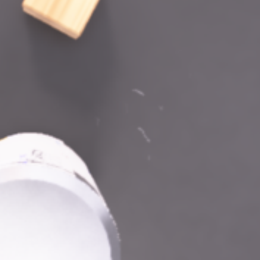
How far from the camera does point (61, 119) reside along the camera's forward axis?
33.4 cm

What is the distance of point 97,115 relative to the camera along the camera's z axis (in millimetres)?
337

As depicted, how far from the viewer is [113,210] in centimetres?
34.3

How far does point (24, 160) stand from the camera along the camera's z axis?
227mm

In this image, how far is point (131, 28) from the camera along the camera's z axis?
1.101 ft
